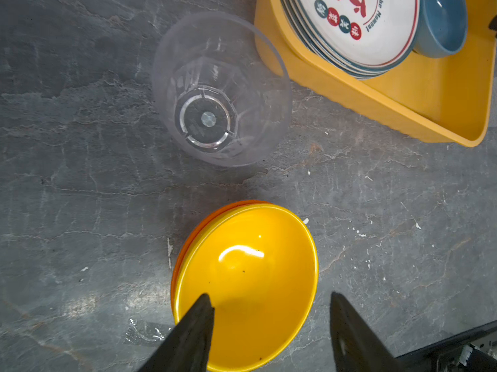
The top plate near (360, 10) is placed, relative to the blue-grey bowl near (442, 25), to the left in this shot.
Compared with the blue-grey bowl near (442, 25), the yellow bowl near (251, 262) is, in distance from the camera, closer.
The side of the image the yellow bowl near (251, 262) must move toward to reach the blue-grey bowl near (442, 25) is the right.
